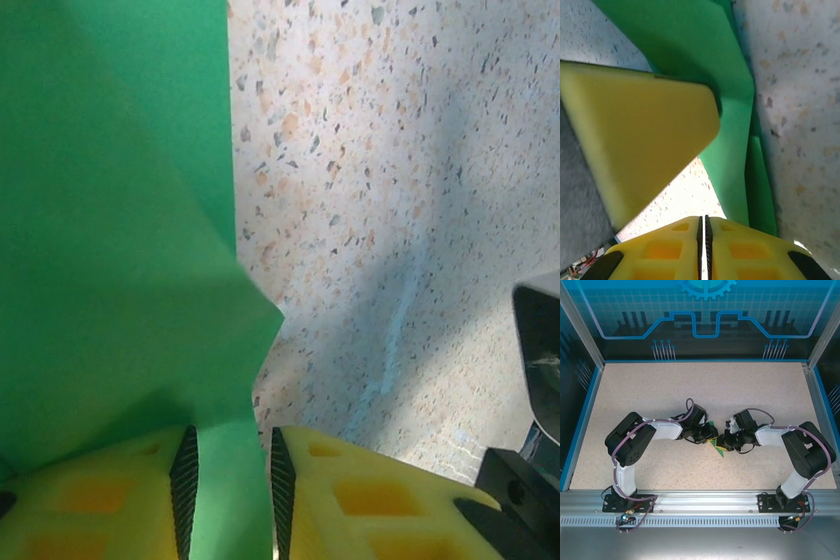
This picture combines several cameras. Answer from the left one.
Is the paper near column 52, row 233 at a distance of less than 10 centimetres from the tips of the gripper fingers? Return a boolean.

True

